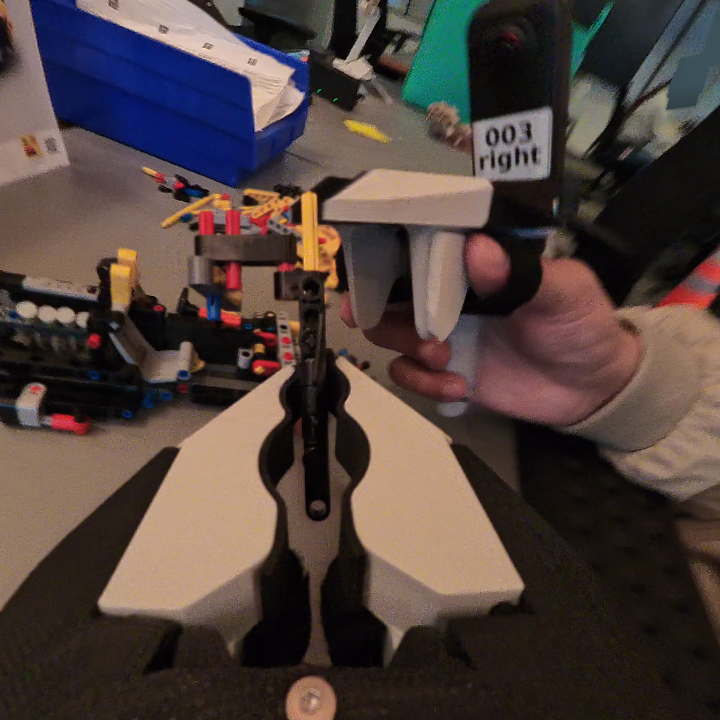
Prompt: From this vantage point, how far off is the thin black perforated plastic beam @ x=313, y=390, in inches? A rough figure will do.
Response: It's 5 in away.

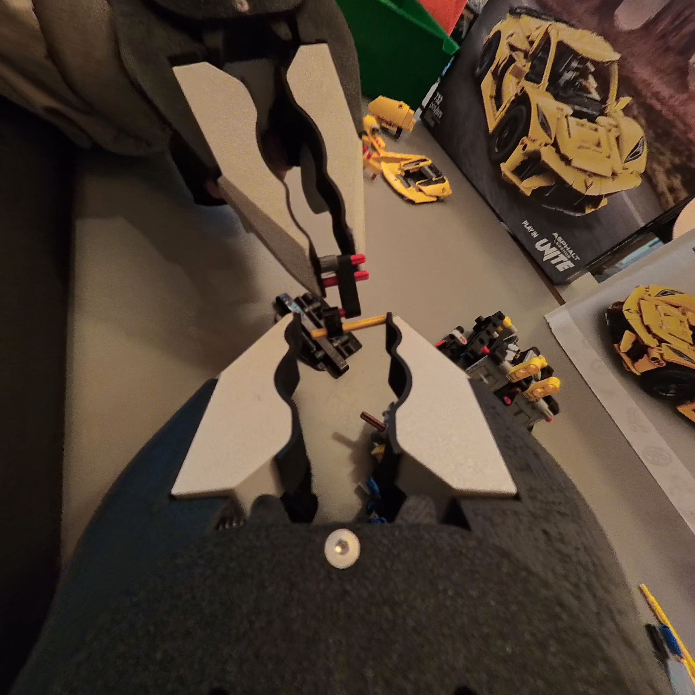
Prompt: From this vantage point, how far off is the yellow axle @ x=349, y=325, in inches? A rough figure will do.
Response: It's 6 in away.

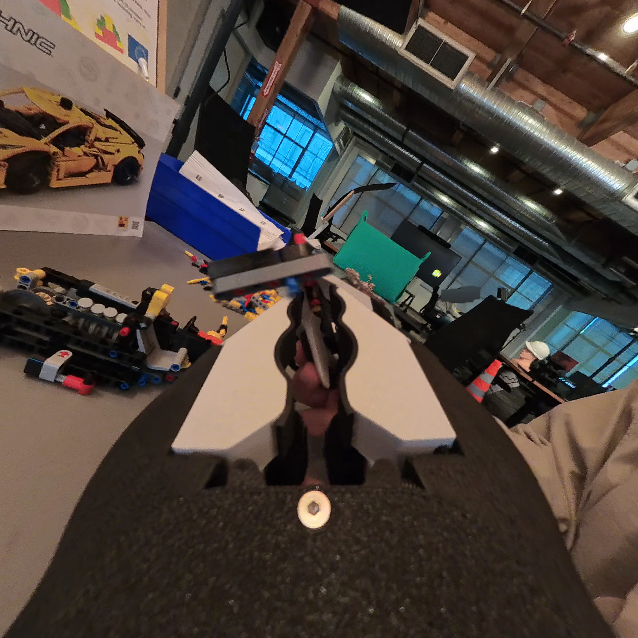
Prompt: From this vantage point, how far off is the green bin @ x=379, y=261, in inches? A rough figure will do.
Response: It's 55 in away.

